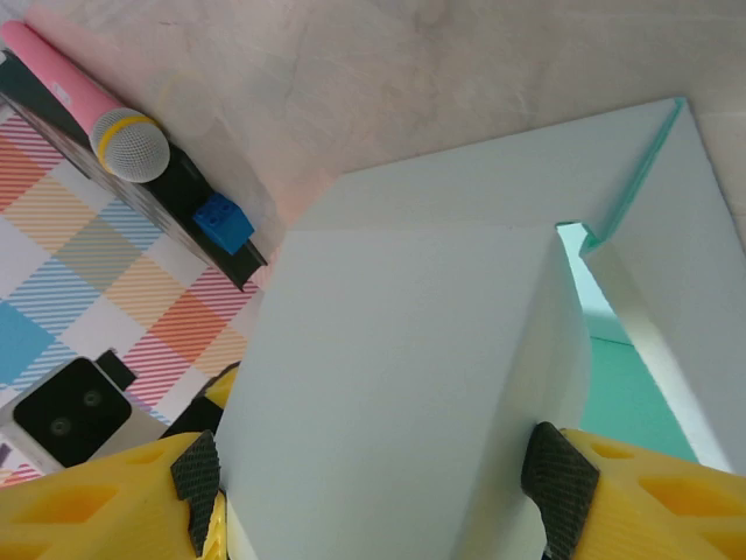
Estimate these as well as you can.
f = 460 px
Which border of the image, right or left, is farther from the small blue cube at pixel (224, 219)?
right
Moving from the small blue cube at pixel (224, 219) to the pink microphone at pixel (82, 99), does the horizontal pixel coordinate increase?
no
After a quarter turn clockwise of the image, which of the pink microphone at pixel (82, 99) or the small blue cube at pixel (224, 219) lies closer to the right edge?
the pink microphone
Working up from the photo's lower edge, would the pink microphone at pixel (82, 99) be met later than the small blue cube at pixel (224, 219)?
yes
